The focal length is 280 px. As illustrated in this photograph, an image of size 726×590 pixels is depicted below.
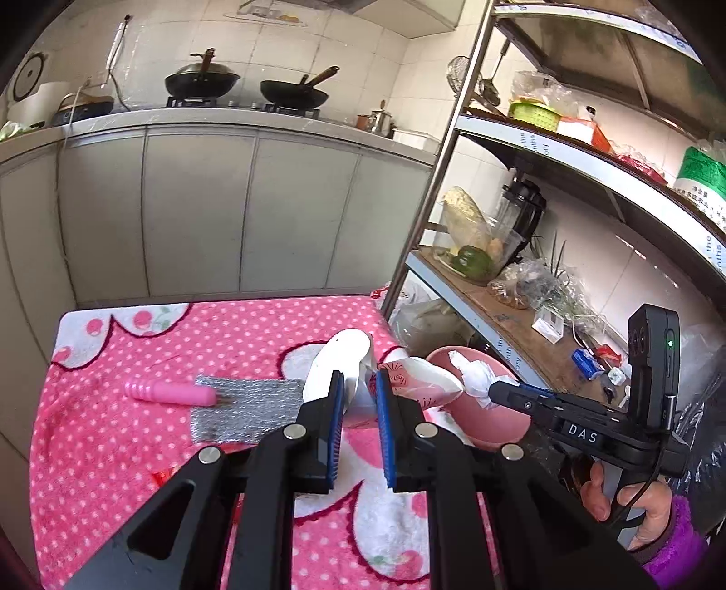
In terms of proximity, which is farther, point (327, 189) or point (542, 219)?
point (327, 189)

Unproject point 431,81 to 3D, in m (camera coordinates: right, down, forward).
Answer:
(0.357, -1.138, 1.030)

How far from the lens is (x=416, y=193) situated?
3.889 feet

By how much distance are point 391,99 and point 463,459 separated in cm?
177.3

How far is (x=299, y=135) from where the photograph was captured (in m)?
0.816

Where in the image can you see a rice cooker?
(27, 107)

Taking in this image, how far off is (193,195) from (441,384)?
961mm

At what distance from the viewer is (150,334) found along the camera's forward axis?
11.35 inches

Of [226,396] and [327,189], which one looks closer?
[226,396]

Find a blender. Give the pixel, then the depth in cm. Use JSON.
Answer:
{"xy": [522, 209], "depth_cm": 64.1}

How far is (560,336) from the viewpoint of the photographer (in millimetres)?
475

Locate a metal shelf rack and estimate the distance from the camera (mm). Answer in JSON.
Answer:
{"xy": [536, 150], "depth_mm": 388}

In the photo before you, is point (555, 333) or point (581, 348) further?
point (581, 348)

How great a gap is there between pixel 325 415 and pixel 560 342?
62.7 cm

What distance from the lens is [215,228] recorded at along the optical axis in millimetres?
881

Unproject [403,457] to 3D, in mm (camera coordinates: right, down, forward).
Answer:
(12, 42, 70)

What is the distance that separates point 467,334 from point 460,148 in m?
0.772

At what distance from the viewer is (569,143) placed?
1.062 feet

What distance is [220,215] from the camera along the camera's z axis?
864mm

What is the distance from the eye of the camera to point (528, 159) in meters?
0.698
